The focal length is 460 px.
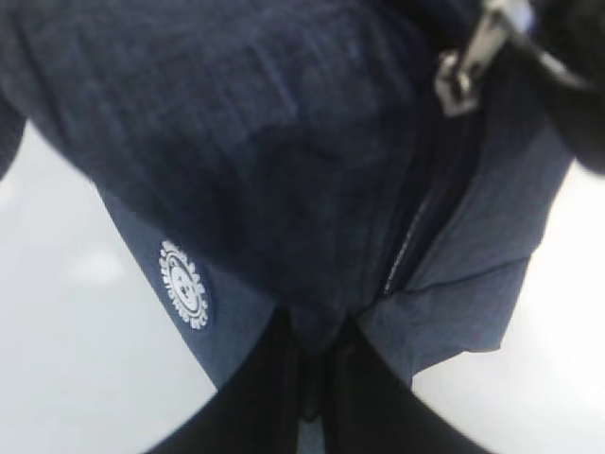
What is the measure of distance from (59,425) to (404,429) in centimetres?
21.3

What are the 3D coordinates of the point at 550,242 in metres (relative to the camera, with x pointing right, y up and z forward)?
(0.142, -0.018, 0.268)

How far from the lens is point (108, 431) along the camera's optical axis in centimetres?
21.9

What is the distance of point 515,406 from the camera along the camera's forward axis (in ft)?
0.743

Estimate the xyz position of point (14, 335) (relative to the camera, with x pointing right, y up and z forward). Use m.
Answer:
(-0.150, -0.064, 0.244)

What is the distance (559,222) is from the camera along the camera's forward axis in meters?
0.274

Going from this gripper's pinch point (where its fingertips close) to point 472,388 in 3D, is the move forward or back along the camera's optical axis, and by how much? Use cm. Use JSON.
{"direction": "forward", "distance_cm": 11.1}

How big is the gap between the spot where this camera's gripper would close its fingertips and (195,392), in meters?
0.130

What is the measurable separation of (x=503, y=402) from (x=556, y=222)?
110mm

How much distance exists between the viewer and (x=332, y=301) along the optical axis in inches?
4.29

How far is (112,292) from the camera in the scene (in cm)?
25.3

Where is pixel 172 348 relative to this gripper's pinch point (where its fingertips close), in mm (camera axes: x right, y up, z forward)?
(-68, -34, 116)

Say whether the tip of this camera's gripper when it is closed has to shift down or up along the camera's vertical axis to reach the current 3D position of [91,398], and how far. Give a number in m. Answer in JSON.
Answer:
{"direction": "down", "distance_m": 0.055}

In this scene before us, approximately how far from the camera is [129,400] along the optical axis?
0.738 feet

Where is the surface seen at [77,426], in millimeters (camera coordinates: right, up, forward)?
(-105, -101, 221)

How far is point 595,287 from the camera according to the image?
253mm

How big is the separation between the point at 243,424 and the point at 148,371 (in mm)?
183

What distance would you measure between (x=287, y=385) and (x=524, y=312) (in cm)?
20.9

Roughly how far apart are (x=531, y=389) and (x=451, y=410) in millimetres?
42

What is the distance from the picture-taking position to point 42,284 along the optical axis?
0.846 feet

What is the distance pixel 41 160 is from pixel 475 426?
294 millimetres

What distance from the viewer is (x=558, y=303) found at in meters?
0.250
